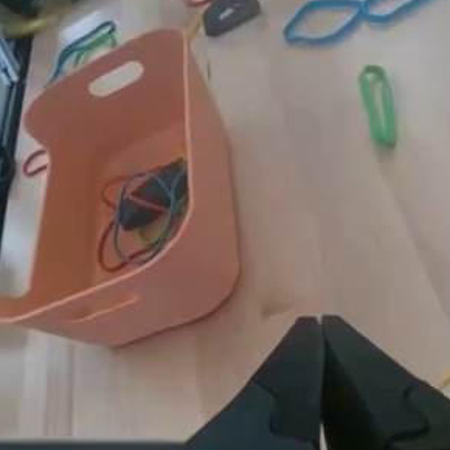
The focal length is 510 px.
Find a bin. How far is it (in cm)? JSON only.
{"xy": [134, 312], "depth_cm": 28.0}
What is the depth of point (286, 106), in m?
0.379
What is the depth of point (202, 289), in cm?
28.2
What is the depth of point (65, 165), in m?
0.388
